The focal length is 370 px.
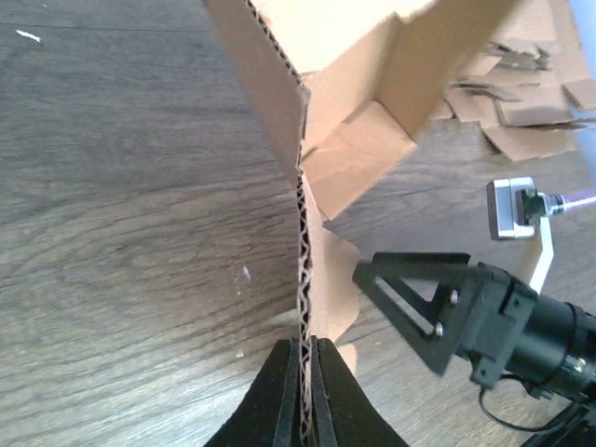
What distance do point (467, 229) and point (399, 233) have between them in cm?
10.7

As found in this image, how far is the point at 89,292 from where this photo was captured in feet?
0.80

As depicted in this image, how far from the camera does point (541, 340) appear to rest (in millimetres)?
214

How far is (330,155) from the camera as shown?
11.22 inches

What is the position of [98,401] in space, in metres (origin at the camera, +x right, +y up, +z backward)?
(-0.133, -0.114, -0.235)

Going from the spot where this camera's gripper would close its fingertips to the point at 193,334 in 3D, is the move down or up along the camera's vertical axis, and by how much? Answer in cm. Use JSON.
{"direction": "down", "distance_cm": 4.6}

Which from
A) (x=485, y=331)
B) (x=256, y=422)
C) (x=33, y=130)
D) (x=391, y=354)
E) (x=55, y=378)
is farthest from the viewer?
(x=391, y=354)

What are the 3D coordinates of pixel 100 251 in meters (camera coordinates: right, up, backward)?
(-0.141, -0.018, -0.253)

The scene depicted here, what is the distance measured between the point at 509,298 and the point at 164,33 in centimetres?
32.7

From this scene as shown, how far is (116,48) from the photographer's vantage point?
0.29m

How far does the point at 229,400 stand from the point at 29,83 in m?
0.27

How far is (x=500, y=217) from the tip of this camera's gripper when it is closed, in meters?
0.19

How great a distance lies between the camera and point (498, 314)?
0.661ft

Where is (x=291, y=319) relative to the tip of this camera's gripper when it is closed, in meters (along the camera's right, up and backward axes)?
(-0.009, -0.044, -0.212)

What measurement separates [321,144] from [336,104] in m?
0.04

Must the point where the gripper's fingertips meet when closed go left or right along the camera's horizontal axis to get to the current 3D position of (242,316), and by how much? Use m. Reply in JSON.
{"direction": "left", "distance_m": 0.048}

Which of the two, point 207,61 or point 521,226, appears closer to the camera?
point 521,226

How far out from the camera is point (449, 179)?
0.43 metres

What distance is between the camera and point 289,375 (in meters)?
0.07

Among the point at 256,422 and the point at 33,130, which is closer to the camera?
the point at 256,422

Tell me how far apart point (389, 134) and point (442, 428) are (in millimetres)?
290

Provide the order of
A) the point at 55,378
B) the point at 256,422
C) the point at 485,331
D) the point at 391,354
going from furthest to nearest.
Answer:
the point at 391,354 → the point at 55,378 → the point at 485,331 → the point at 256,422

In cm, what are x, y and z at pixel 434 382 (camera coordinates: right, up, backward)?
(13.3, -15.6, -36.4)

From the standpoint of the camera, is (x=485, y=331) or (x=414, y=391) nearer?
(x=485, y=331)

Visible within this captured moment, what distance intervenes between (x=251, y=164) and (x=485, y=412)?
13.68 inches

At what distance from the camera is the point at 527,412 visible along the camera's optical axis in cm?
41.6

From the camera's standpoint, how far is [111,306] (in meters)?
0.25
